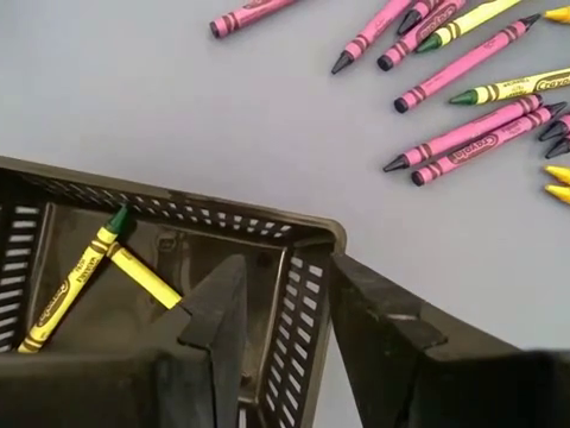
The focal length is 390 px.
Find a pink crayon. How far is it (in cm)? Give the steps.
Pixel: (526, 105)
Opposite edges: (384, 170), (540, 98)
Apparent size = √((540 − 384)² + (170 − 98)²) = 172 px
Actual size ≈ 9.1 cm
Depth = focal length × actual size ÷ apparent size = 390 × 9.1 ÷ 172 = 20.6 cm
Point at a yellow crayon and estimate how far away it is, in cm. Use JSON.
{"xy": [77, 278], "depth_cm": 18.9}
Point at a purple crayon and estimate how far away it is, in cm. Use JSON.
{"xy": [515, 128], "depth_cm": 20.2}
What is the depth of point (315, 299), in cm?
16.1
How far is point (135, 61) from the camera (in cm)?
20.5
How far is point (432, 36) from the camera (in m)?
0.20
